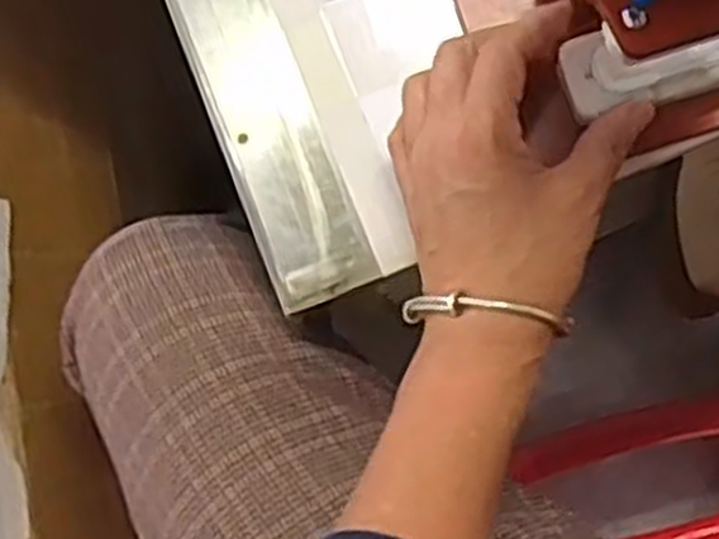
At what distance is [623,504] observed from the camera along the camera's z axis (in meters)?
0.931

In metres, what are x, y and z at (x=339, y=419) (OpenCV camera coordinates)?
(-0.007, 0.065, 0.460)

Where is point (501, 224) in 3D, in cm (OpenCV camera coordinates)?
(5.3, -1.7, 37.3)

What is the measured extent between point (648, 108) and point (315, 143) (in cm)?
15.0

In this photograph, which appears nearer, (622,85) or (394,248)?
(622,85)

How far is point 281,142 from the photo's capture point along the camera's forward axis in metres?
0.464

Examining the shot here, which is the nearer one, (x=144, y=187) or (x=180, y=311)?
(x=180, y=311)

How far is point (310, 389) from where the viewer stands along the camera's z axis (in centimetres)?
46.5

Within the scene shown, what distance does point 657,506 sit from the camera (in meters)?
0.922

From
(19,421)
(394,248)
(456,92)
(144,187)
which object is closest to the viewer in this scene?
(456,92)

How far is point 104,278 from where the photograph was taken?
1.630 feet

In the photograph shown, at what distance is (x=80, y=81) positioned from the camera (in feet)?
2.204

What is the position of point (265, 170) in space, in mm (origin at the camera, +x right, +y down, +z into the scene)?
(-42, -45, 462)

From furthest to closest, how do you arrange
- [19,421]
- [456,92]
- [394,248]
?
1. [19,421]
2. [394,248]
3. [456,92]

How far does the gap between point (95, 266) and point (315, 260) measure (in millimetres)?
116

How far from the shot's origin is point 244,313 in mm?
479

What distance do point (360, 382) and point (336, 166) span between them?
0.100 meters

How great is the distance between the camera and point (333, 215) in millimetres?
458

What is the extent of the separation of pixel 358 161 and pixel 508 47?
3.95 inches

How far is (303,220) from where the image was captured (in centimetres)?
45.9

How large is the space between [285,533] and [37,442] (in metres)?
0.199

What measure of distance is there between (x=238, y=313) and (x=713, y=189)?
0.364 metres
